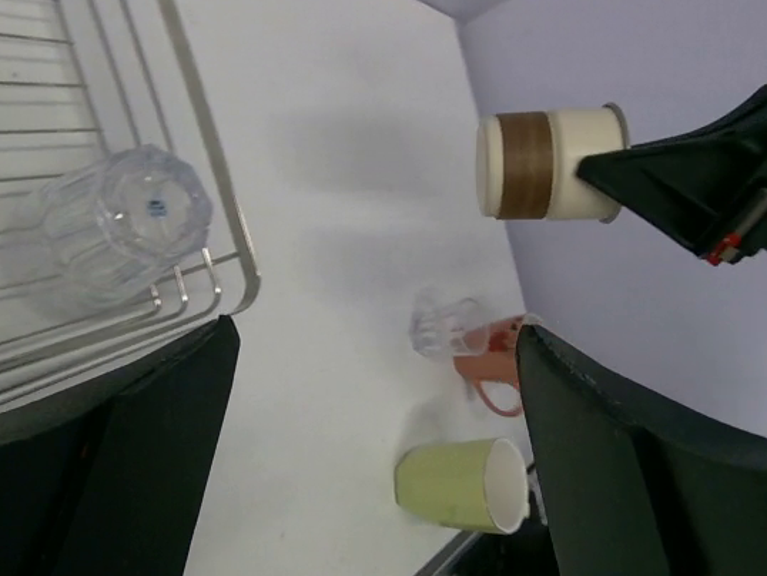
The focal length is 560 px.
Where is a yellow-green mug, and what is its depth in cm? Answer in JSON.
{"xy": [464, 485], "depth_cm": 49.9}
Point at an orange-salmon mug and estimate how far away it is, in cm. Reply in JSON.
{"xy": [492, 367], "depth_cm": 65.6}
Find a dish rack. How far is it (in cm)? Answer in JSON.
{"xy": [71, 67], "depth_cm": 39.0}
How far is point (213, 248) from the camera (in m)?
0.452
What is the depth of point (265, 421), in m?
0.456
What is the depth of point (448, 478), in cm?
51.3
